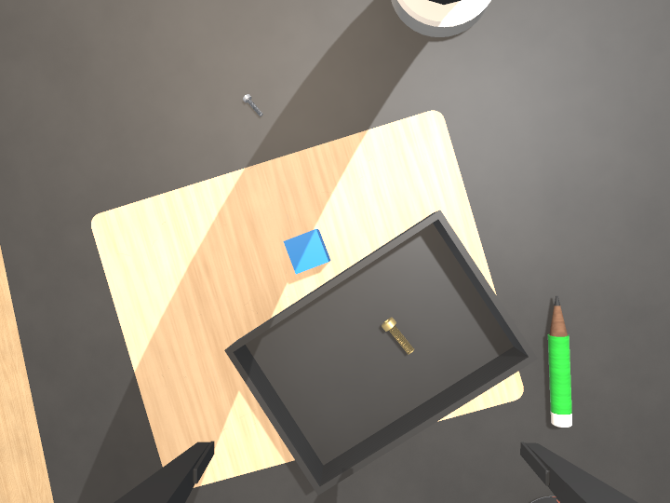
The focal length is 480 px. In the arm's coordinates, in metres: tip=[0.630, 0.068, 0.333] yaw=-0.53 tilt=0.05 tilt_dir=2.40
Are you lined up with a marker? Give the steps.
Marker: at (559, 370)
Where the gripper would land: (363, 324)
Error right in the image ≈ 0.164 m
Error up in the image ≈ -0.035 m
Image right, in the arm's axes = (cos(yaw), sin(yaw)) = (cos(-0.53), sin(-0.53)) = (0.863, -0.506)
Image up, in the arm's axes = (-sin(yaw), cos(yaw)) = (0.506, 0.863)
Move = error right × image right + error up × image up = 0.164 × (0.863, -0.506) + (-0.035) × (0.506, 0.863) = (0.124, -0.113) m
Goal = tip + move = (0.630, 0.068) + (0.124, -0.113) = (0.754, -0.045) m
Distance to move = √(0.124² + (-0.113)²) = 0.168 m
Lined up (within 0.02 m)? 0.168 ≥ 0.02, so no
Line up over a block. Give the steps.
Block: at (307, 251)
Where the gripper would land: (363, 324)
Error right in the image ≈ -0.046 m
Error up in the image ≈ 0.065 m
Image right, in the arm's axes = (cos(yaw), sin(yaw)) = (cos(-0.53), sin(-0.53)) = (0.863, -0.506)
Image up, in the arm's axes = (-sin(yaw), cos(yaw)) = (0.506, 0.863)
Move = error right × image right + error up × image up = -0.046 × (0.863, -0.506) + 0.065 × (0.506, 0.863) = (-0.007, 0.079) m
Goal = tip + move = (0.630, 0.068) + (-0.007, 0.079) = (0.623, 0.147) m
Distance to move = √((-0.007)² + 0.079²) = 0.079 m
Lined up to begin with (within 0.02 m)? 0.079 ≥ 0.02, so no
